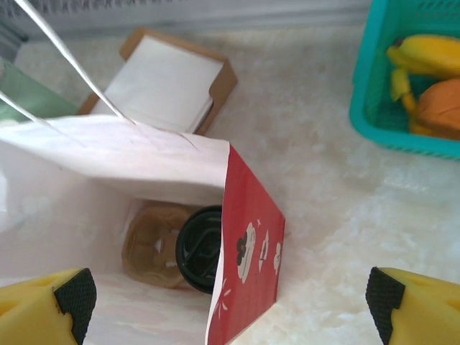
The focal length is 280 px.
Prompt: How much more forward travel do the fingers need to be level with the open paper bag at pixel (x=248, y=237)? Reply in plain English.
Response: The fingertips would draw level with the open paper bag at pixel (x=248, y=237) after a forward move of 89 millimeters.

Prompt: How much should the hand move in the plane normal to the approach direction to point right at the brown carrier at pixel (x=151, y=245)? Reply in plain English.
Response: In the end effector's frame, pointing the fingers straight at the brown carrier at pixel (x=151, y=245) calls for a shift of 116 millimeters to the left and 203 millimeters down.

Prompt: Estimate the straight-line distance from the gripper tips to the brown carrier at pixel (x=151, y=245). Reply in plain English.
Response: Measured from the fingertips, the brown carrier at pixel (x=151, y=245) is 352 millimeters away.

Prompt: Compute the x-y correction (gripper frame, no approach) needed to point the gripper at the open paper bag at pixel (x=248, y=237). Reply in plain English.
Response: The in-plane displacement from the gripper axis to the open paper bag at pixel (x=248, y=237) amounts to 12 millimeters to the right and 51 millimeters down.

